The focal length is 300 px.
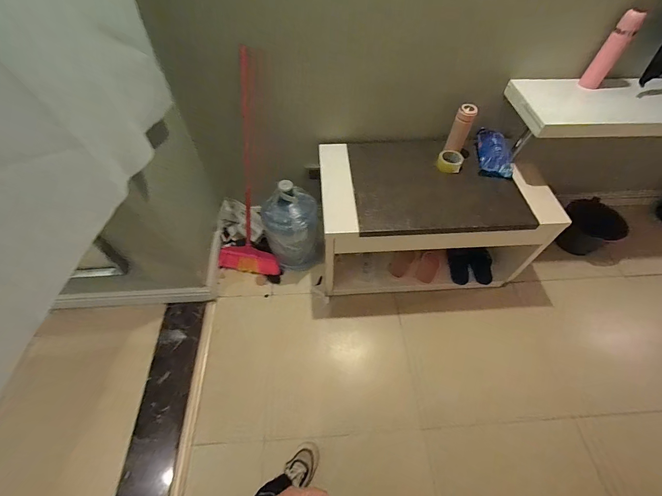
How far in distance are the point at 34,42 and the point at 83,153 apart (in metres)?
0.192

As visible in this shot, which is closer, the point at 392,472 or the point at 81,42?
the point at 81,42

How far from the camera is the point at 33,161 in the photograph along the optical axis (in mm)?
525

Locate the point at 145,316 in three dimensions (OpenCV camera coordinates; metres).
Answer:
(-0.798, 0.294, 1.308)

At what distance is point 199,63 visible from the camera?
115.8 centimetres

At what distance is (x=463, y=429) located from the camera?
111.1cm

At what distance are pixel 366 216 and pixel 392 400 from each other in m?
0.728

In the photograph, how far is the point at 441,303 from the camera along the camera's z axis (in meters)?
1.427

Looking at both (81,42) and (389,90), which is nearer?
(81,42)

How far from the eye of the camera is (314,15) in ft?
4.107

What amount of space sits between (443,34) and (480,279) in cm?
106.4

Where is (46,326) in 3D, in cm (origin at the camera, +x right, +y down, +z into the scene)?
(-104.5, 28.9, 111.4)

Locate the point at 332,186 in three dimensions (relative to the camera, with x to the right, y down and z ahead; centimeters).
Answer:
(0.5, -23.4, 114.8)

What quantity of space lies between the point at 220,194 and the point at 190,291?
1.765ft

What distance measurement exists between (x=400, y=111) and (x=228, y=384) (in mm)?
1463

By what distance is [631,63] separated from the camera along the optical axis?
1.029m

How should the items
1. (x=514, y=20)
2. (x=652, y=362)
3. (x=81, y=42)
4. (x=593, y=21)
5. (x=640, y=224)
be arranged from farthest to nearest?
(x=640, y=224), (x=652, y=362), (x=514, y=20), (x=593, y=21), (x=81, y=42)

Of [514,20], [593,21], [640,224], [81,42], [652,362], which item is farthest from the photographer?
[640,224]

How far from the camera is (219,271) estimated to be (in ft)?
4.640

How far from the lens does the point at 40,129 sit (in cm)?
51.6

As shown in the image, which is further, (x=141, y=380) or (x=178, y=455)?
(x=141, y=380)

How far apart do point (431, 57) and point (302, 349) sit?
141.0 centimetres

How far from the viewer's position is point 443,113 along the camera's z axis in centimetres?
147.9
